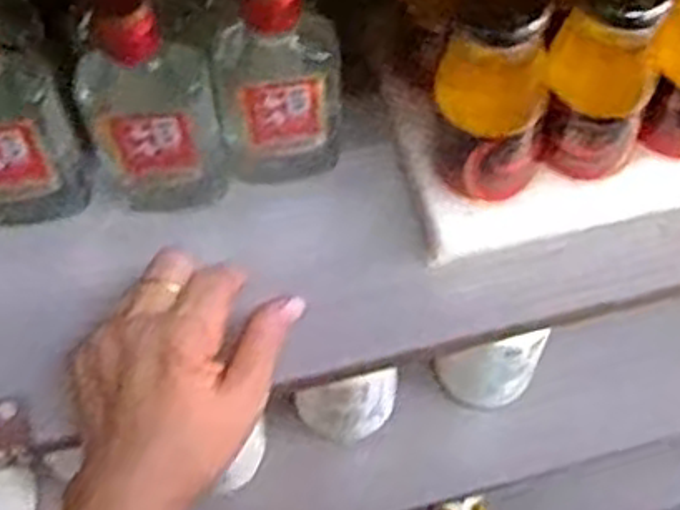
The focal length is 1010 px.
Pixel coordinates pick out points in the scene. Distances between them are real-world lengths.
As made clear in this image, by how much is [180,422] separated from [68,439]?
6.8cm

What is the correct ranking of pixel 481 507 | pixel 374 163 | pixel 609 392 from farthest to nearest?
1. pixel 481 507
2. pixel 609 392
3. pixel 374 163

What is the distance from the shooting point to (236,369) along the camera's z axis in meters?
0.460

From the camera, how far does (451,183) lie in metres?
0.499

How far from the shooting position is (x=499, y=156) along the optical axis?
1.566 ft

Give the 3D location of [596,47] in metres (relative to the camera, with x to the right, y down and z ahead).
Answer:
(0.119, -0.096, 0.456)

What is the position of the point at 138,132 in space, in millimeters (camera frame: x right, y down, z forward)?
(-92, -57, 467)

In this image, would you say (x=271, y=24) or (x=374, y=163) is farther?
(x=374, y=163)

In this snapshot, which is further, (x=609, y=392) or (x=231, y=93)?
(x=609, y=392)

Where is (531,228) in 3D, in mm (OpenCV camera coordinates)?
(100, -14, 523)

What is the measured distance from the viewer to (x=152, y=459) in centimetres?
43.9

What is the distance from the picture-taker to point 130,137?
0.470 metres

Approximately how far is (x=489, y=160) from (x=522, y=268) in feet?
0.263

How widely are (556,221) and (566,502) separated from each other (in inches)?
24.07

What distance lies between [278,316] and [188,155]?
0.090 metres

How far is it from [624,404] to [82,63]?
22.19 inches

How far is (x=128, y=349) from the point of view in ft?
1.442

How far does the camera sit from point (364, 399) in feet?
2.376

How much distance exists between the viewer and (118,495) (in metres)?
0.440

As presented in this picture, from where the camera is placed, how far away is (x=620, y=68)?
1.510 ft

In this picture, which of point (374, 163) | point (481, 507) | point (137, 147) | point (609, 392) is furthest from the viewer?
point (481, 507)

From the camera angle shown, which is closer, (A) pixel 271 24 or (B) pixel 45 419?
(A) pixel 271 24
